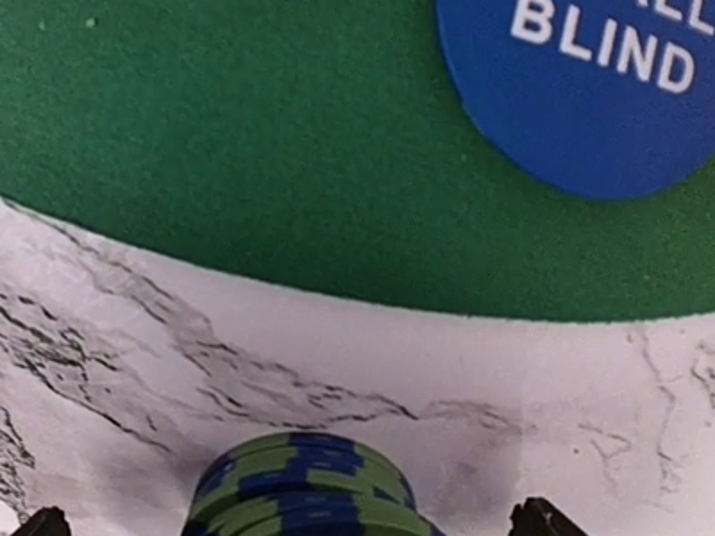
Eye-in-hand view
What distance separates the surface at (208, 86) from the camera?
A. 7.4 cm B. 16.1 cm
A
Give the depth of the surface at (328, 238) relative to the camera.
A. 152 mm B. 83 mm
B
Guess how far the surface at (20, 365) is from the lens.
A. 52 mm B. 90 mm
B
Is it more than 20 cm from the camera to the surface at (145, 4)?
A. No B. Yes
A
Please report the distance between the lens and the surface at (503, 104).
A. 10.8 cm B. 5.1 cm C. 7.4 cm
C
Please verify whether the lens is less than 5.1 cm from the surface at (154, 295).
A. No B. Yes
A
